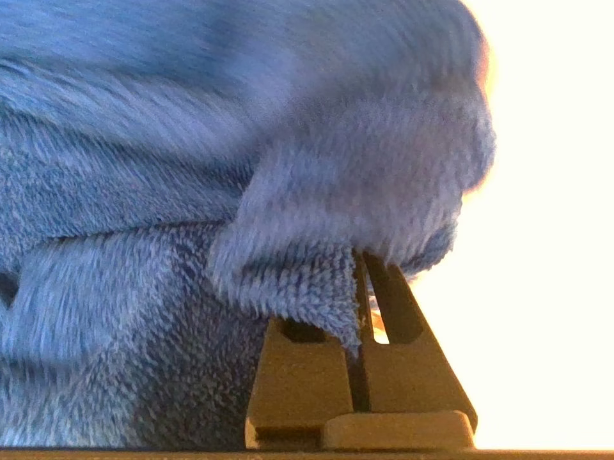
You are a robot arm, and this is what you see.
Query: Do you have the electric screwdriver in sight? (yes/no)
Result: No
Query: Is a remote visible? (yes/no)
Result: No
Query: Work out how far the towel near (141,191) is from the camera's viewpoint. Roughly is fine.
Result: About 6 in
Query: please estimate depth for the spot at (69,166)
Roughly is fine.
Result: About 6 in
